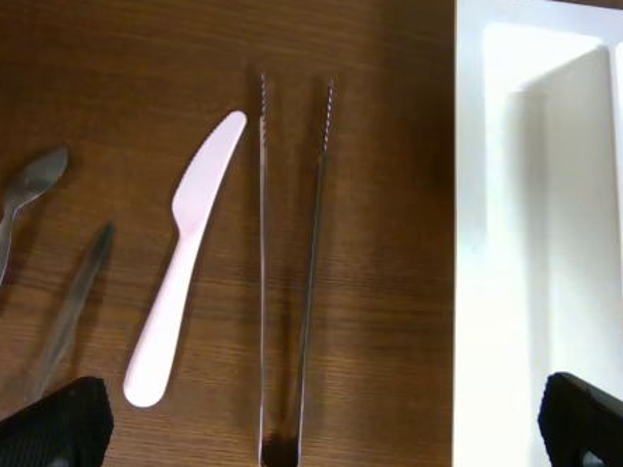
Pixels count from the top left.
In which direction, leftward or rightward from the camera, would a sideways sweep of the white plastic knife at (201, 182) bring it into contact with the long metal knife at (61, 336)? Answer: leftward
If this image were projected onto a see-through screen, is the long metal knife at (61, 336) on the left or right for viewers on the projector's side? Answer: left
